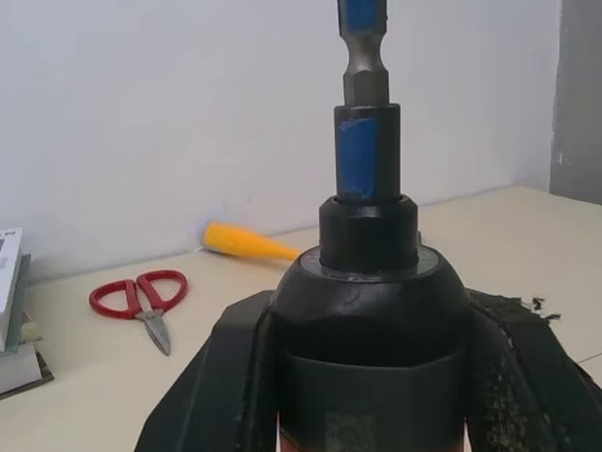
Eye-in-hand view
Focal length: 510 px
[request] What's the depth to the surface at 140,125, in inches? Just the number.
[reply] 21.7
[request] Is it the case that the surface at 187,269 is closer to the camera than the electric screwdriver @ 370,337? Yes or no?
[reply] No.
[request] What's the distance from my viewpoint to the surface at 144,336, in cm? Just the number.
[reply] 40.6
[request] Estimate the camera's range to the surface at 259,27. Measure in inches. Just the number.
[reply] 22.6
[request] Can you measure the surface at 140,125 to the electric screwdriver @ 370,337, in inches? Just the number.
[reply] 20.6
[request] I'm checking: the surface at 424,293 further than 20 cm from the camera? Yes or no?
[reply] No.
